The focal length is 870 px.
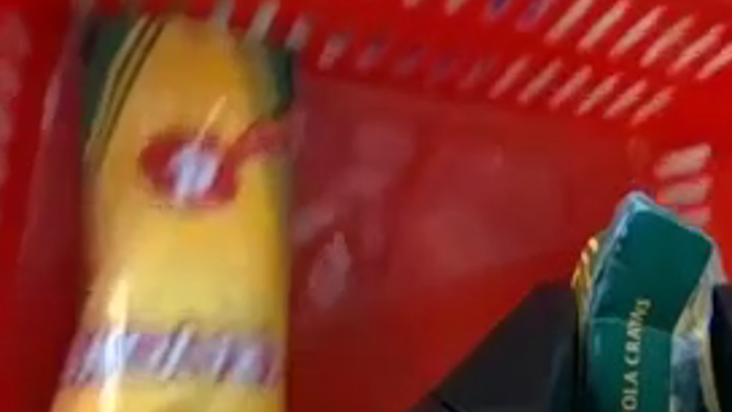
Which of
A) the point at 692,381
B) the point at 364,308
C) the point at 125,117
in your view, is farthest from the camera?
the point at 364,308

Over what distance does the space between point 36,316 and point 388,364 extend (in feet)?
0.20

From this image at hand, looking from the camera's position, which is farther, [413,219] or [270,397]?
[413,219]

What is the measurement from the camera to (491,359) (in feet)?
0.27

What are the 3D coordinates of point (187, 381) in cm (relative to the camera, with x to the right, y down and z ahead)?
(-2.3, 2.3, 12.2)

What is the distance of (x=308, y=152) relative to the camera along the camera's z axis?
17.1 cm

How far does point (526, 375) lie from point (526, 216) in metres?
0.11

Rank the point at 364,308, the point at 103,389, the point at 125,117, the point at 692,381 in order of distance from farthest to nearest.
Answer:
1. the point at 364,308
2. the point at 125,117
3. the point at 103,389
4. the point at 692,381

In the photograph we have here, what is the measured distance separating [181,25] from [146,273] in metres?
0.05

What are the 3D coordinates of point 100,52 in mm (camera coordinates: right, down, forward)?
(-41, -25, 149)

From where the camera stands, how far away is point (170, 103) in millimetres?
142

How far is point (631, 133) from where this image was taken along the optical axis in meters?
0.19

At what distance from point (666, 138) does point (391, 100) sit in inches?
2.45

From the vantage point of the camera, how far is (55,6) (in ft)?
0.49

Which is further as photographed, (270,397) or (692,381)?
(270,397)

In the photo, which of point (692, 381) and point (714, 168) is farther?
point (714, 168)

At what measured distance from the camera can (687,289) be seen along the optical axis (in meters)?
0.09

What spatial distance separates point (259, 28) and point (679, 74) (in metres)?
0.08

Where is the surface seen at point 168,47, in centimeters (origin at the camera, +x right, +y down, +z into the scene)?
(-3.1, -2.5, 14.8)

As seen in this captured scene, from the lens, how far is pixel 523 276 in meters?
0.18

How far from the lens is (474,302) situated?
0.580 feet

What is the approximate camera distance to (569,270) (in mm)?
184

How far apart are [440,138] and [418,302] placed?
0.03m
